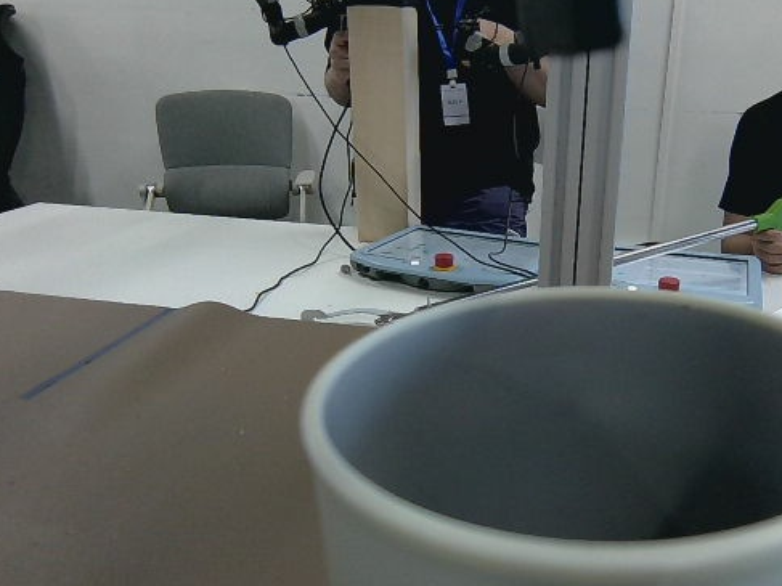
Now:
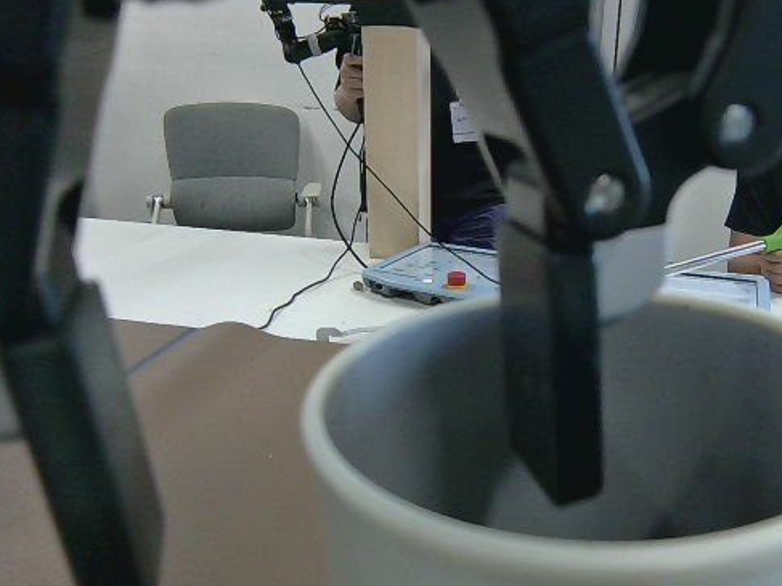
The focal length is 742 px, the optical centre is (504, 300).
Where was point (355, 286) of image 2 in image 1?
[343, 270]
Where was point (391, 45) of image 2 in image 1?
[376, 25]
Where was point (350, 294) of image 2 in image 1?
[337, 277]
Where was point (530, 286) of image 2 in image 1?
moved
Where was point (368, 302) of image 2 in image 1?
[355, 285]
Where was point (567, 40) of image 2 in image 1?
moved
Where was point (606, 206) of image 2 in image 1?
moved
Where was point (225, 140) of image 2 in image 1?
[218, 128]
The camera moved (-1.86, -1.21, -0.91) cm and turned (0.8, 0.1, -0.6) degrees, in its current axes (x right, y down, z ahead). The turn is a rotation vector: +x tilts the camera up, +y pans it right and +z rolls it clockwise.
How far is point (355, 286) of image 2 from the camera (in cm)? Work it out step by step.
Same point in image 1: (343, 270)
Lens distortion: small
Without the rotation = (343, 270) rotated by (-0.8, -0.1, 0.6) degrees = (342, 279)
Parallax in x = 342 - 355 = -13 px
Pixels from centre = 342 - 504 = -162 px
Depth = (focal length * move right - pixels from centre * move ahead) / parallax = (742 * (-1.86) - (-162) * (-0.91)) / (-13) = (-1380.12 - 147.42) / (-13) = -1527.54 / (-13) = 117.5 cm
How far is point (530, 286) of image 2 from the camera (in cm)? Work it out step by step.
Same point in image 1: it moved, so can't triangulate
Depth by eye ≈ 11.3 cm
